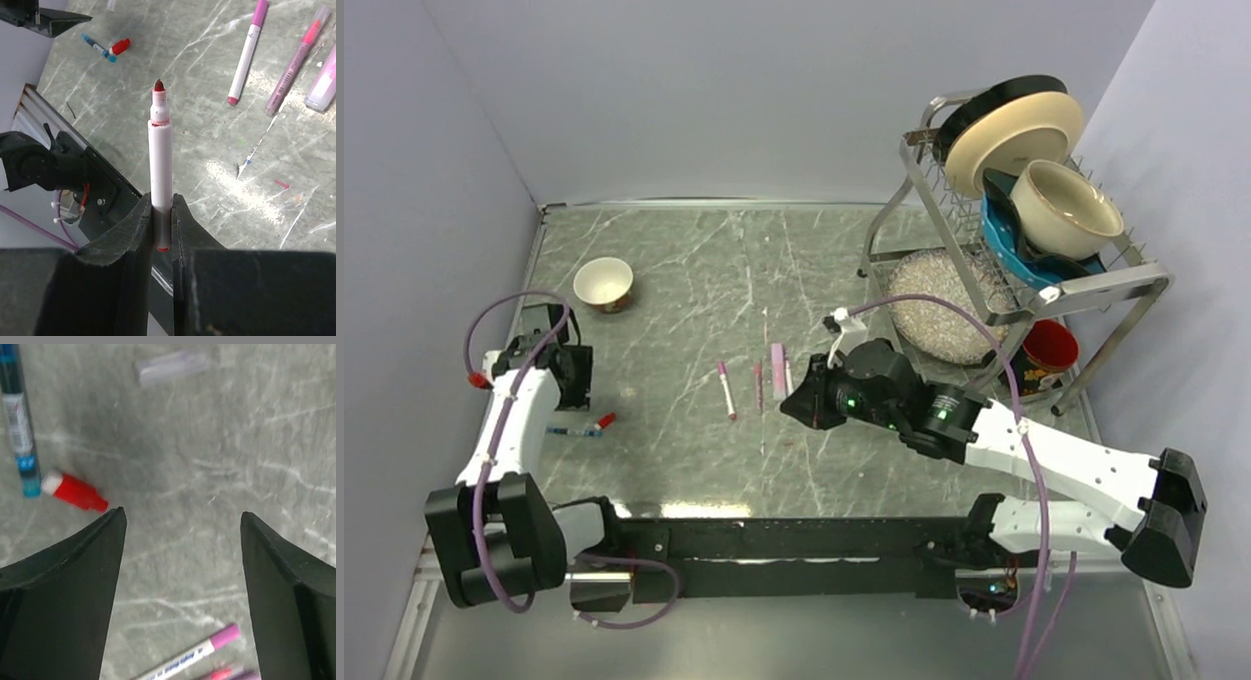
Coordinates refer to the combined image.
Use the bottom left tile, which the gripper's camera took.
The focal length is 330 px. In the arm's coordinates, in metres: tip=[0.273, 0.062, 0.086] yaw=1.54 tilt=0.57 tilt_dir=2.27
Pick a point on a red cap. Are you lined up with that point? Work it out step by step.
Red cap: pixel (77, 491)
Spot straight below the gripper: (135, 450)
Error right in the image: about -0.040 m
Error up in the image: about -0.015 m
Image right, in the arm's axes = (cos(yaw), sin(yaw)) = (cos(1.54), sin(1.54)) = (0.031, 1.000)
Image up, in the arm's axes = (-sin(yaw), cos(yaw)) = (-1.000, 0.031)
Move = error right * image right + error up * image up = -0.040 * (0.031, 1.000) + (-0.015) * (-1.000, 0.031) = (0.014, -0.040) m
Goal = tip + move = (0.273, 0.062) + (0.014, -0.040) = (0.287, 0.022) m
Length of the move = sqrt(0.014^2 + (-0.040)^2) = 0.042 m
Lined up (within 0.02 m)? 0.042 >= 0.02, so no
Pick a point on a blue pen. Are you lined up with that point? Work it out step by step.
Blue pen: pixel (11, 383)
Spot straight below the gripper: (135, 450)
Error right in the image: about -0.060 m
Error up in the image: about 0.049 m
Image right, in the arm's axes = (cos(yaw), sin(yaw)) = (cos(1.54), sin(1.54)) = (0.031, 1.000)
Image up, in the arm's axes = (-sin(yaw), cos(yaw)) = (-1.000, 0.031)
Move = error right * image right + error up * image up = -0.060 * (0.031, 1.000) + 0.049 * (-1.000, 0.031) = (-0.051, -0.058) m
Goal = tip + move = (0.273, 0.062) + (-0.051, -0.058) = (0.222, 0.004) m
Length of the move = sqrt((-0.051)^2 + (-0.058)^2) = 0.077 m
Lined up (within 0.02 m)? 0.077 >= 0.02, so no
